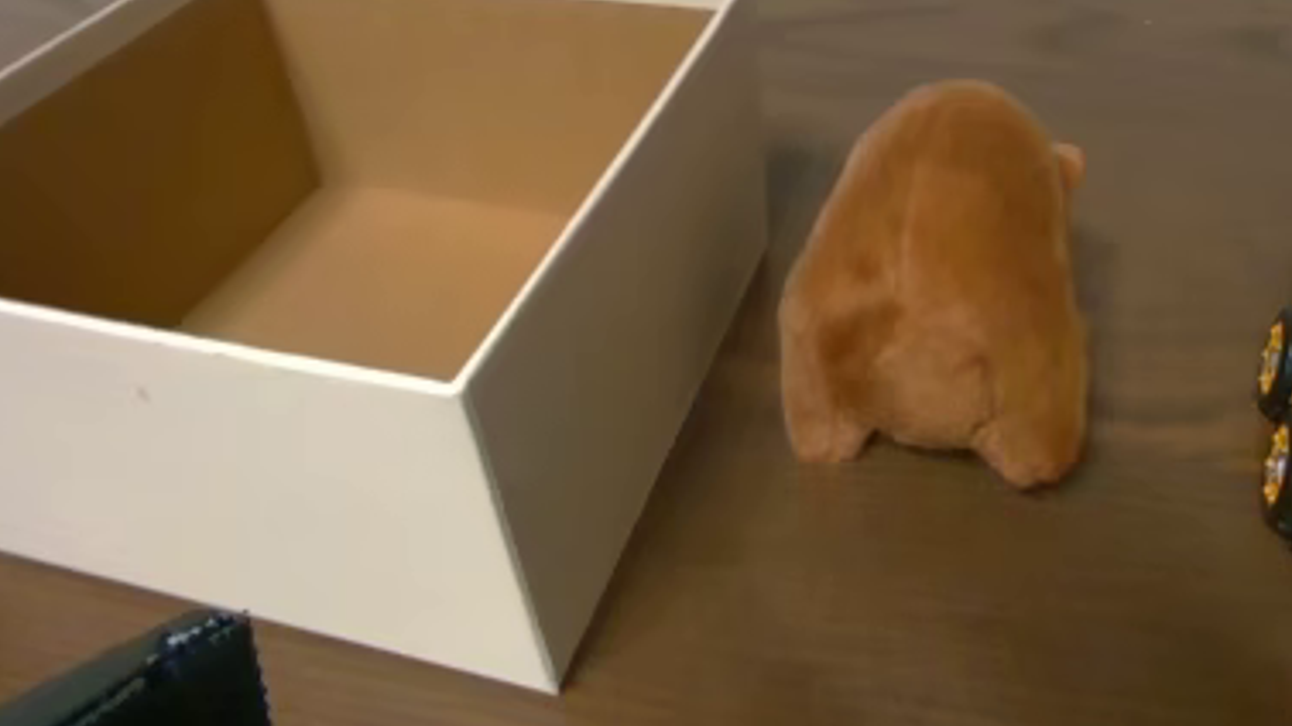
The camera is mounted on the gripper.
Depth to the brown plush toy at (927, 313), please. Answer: 27.9 centimetres, roughly.
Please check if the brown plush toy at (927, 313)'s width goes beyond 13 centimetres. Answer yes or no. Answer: No.
